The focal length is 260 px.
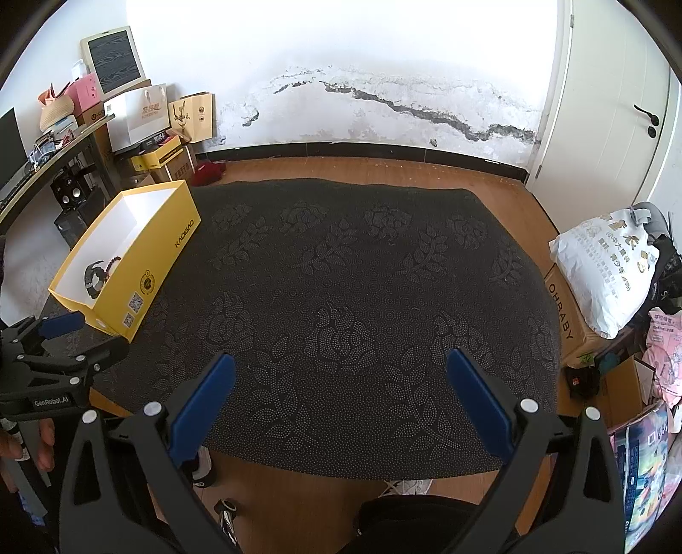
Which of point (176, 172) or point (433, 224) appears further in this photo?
point (176, 172)

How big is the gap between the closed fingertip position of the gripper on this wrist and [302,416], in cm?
19.1

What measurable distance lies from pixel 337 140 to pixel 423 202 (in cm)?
127.1

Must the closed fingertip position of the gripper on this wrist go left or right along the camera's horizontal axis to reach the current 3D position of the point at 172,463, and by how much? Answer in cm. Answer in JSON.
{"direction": "left", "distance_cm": 4.5}

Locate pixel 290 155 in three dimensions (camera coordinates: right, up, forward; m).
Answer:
(-0.356, 0.855, 1.634)

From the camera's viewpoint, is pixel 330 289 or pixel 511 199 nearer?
pixel 330 289

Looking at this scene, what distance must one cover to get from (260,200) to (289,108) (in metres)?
1.243

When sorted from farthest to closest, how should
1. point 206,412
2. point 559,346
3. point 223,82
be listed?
point 223,82
point 559,346
point 206,412

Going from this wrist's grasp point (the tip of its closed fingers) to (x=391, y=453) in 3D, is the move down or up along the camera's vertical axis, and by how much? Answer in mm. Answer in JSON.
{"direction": "down", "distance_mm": 156}

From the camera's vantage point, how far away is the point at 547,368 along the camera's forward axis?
0.929 feet

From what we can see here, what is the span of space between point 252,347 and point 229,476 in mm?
547

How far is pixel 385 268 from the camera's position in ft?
1.338

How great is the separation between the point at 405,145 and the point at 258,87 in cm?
102.4

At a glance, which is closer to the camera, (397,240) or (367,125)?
(397,240)

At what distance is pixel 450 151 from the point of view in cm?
148.4

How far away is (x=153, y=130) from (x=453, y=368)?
6.162ft

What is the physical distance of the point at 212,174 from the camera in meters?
1.459

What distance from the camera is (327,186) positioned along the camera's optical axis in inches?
22.17

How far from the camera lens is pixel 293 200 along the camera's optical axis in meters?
0.531

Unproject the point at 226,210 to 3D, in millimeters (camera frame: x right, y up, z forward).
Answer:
(-253, 152, 520)

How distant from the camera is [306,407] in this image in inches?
10.90

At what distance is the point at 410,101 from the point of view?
127.8 centimetres

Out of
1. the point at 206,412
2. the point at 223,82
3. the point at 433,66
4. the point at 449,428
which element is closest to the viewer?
the point at 206,412

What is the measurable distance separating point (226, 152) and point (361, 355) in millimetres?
1871

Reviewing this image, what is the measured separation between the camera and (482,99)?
1.161 metres

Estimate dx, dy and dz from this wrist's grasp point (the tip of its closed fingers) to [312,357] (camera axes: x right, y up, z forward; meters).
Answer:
(-0.039, -0.061, 0.188)

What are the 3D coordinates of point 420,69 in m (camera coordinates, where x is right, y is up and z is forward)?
(0.457, 1.225, 1.104)
